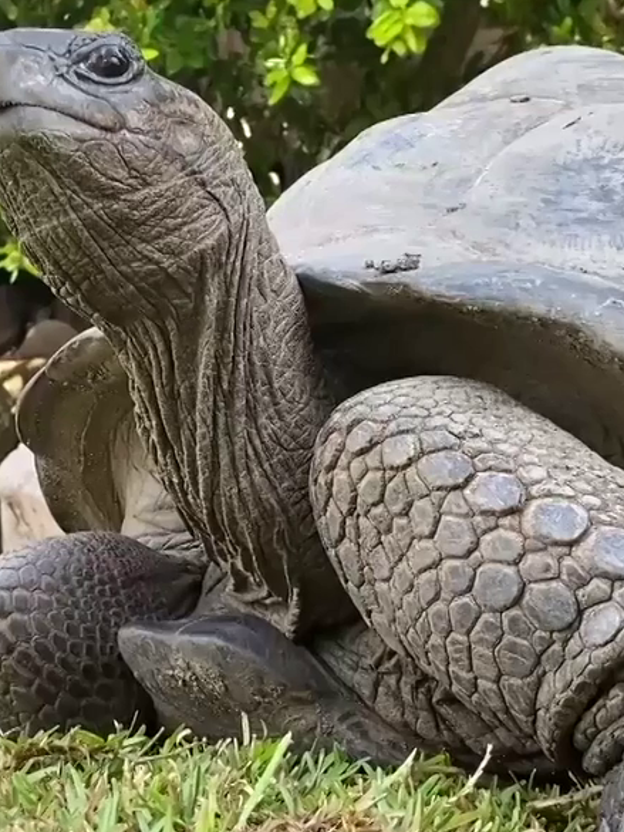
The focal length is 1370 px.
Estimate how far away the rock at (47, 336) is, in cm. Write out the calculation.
Edge pixels: (15, 359), (61, 320)
Real size: about 34.3 cm
Apparent size = sqrt((61 - 15)^2 + (359 - 320)^2) = 60 px
Depth = focal length * real size / apparent size = 1370 * 34.3 / 60 = 783.2 cm
